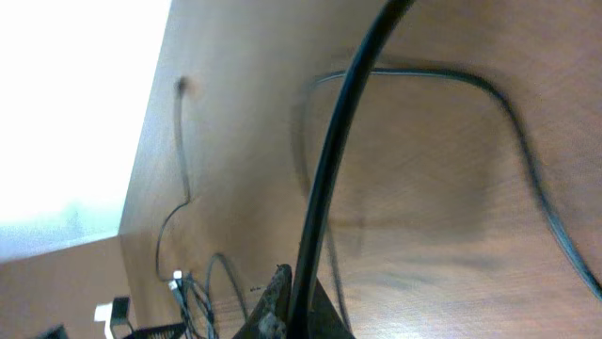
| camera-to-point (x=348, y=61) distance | 18.4 centimetres |
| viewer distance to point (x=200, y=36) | 34.8 centimetres |
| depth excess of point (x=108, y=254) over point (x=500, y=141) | 97.1 centimetres |
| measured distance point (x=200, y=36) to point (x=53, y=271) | 106.8 centimetres |
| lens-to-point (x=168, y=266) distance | 60.9 centimetres |
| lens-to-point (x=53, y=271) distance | 99.4 centimetres |
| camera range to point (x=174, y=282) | 58.8 centimetres |
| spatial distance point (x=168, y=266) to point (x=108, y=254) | 65.9 centimetres |
